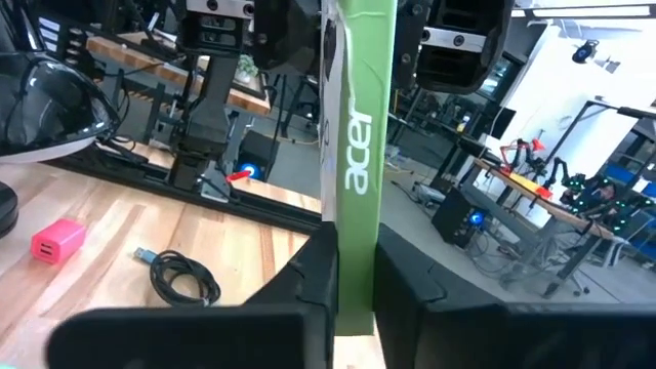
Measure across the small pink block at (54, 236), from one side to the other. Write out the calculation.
Actual span ≈ 4.0 cm
Opposite edges: (46, 227), (71, 255)
Span in pixels = sqrt((71 - 46)^2 + (255 - 227)^2) = 38 px
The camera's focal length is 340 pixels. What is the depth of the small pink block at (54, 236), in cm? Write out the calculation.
Distance from the camera = focal length * actual span / span in pixels = 340 * 4.0 / 38 = 35.8 cm
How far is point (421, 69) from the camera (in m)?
0.204
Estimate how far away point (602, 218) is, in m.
2.930
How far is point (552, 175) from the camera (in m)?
3.259
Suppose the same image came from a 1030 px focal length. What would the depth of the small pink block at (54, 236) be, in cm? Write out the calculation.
Distance from the camera = focal length * actual span / span in pixels = 1030 * 4.0 / 38 = 108.4 cm
